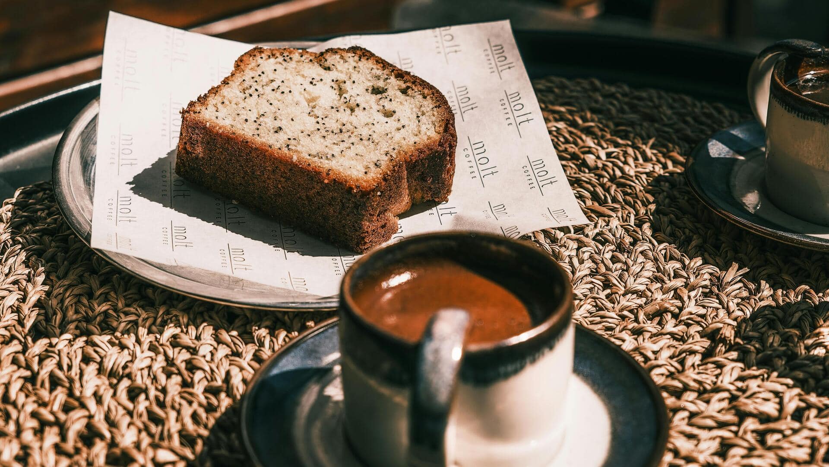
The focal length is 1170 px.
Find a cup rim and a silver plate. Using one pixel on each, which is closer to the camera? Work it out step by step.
Cup rim: pixel (481, 346), depth ~ 29.8 cm
Silver plate: pixel (149, 271), depth ~ 39.1 cm
Compare the depths: 29.8 < 39.1
Closer to the camera: cup rim
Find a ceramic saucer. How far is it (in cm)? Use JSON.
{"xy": [317, 435], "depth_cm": 32.9}
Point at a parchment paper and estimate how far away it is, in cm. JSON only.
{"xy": [268, 245], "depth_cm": 42.9}
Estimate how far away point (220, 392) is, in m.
0.37
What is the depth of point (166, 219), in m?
0.43
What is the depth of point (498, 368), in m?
0.30
